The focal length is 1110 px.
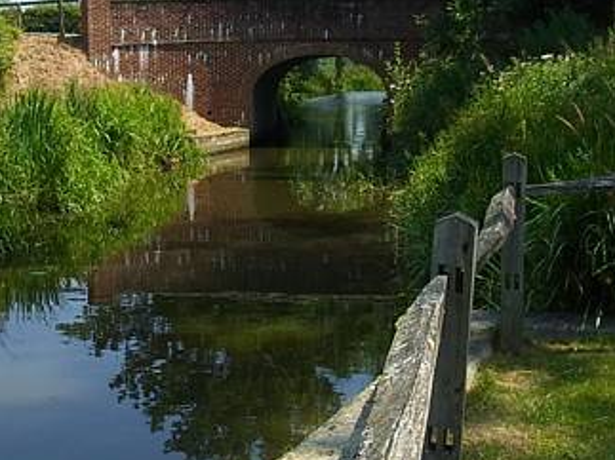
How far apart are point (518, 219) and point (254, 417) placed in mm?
2353

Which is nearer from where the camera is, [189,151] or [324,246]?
[324,246]

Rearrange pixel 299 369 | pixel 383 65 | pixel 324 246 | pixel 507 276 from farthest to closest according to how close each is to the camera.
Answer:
pixel 383 65, pixel 324 246, pixel 299 369, pixel 507 276

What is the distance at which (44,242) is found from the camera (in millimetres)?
13552

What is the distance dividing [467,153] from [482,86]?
14.3 feet

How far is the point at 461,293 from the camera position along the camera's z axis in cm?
358

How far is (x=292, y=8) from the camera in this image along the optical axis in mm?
28657

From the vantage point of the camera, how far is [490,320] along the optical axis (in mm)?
6490

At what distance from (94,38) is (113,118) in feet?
26.9

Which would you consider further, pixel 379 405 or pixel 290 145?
pixel 290 145

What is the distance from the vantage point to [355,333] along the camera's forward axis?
9.30m

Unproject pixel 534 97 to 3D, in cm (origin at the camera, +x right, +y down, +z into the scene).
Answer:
(190, -111, 943)

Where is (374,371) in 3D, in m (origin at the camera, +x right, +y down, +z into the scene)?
(0.48, 1.04, 8.18)

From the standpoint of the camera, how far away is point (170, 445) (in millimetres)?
6776

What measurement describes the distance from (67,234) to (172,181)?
19.7ft

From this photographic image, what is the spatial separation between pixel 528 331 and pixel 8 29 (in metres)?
20.8

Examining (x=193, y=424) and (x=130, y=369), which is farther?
(x=130, y=369)

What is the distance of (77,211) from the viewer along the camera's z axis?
50.6 feet

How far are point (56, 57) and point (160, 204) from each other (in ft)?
33.5

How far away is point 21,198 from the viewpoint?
14.4m

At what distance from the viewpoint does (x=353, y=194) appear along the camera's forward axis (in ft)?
59.7

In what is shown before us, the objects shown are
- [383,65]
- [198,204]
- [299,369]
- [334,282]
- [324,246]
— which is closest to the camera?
[299,369]

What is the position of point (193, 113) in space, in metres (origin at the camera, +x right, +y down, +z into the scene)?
(-2.94, -3.01, 28.55)
